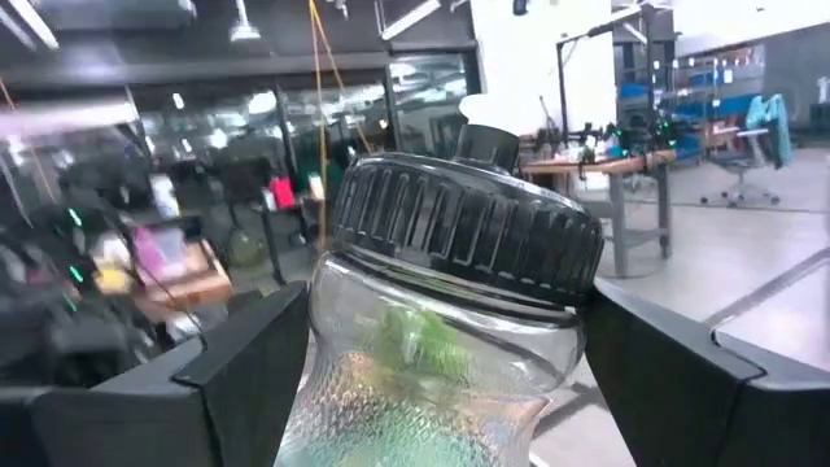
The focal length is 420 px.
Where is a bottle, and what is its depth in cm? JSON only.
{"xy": [454, 278], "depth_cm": 7.8}
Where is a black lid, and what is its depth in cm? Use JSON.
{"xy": [442, 214], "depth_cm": 7.8}
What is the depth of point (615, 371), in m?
0.087
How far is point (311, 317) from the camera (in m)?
0.087
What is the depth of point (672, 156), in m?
2.996
